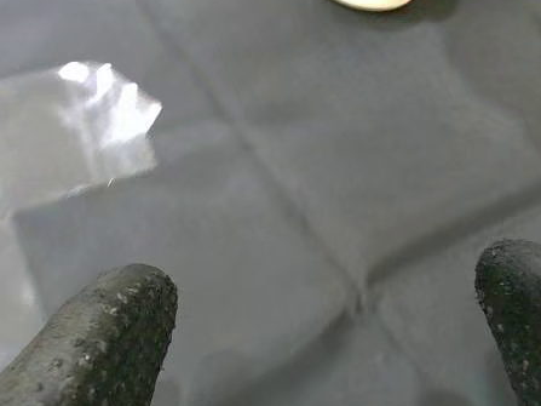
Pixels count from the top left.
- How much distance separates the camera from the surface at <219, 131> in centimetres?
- about 19.0 centimetres
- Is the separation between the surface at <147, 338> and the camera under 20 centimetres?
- yes
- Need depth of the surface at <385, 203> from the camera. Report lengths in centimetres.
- about 17.8 centimetres
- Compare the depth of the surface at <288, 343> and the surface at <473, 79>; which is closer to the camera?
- the surface at <288, 343>
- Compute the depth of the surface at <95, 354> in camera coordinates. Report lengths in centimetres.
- about 6.7 centimetres
